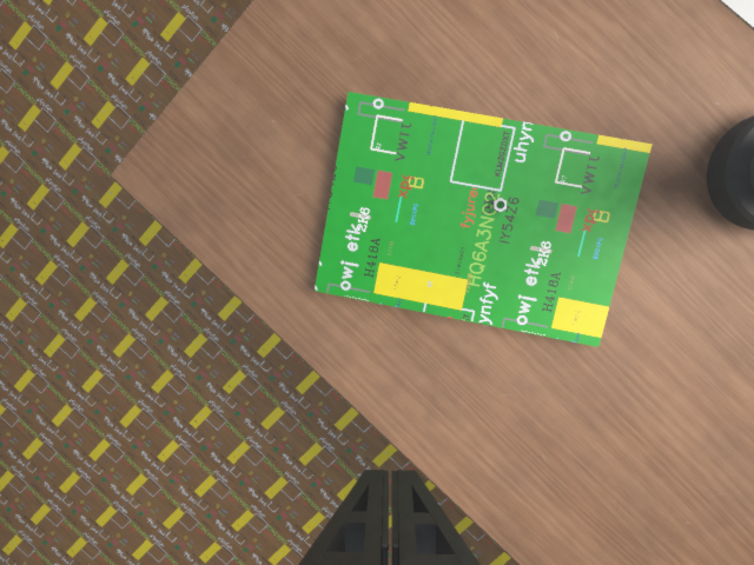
Operator: How far ahead of the fingertips is the book at pixel 450,231, measured along the gripper's pointing direction? Tell me briefly.
Robot: Still 23.7 centimeters.
Operator: Tell me how to nudge the arm so it's aiming right at the nut at pixel 502,208. Tell me briefly.
Robot: Slide 8.7 centimeters right and 7.7 centimeters up.
Operator: Along the approach vector, what's the offset from the TCP to the nut at pixel 502,208? Tell me briefly.
Robot: The nut at pixel 502,208: 23.1 centimeters.
Operator: how much distance between gripper fingers and the surface at 743,346
Tell me briefly.
Robot: Close to 37.2 centimeters.
Operator: How far left or right should I steer the arm to line up with the book at pixel 450,231? Tell me briefly.
Robot: Best guess: 4.8 centimeters right.
Operator: How distant is the surface at 669,26 from the gripper fingertips? Tell me briefly.
Robot: 38.8 centimeters in a straight line.
Operator: Fingertips to the surface at 191,171: how far? Tell me briefly.
Robot: About 32.7 centimeters straight-line.
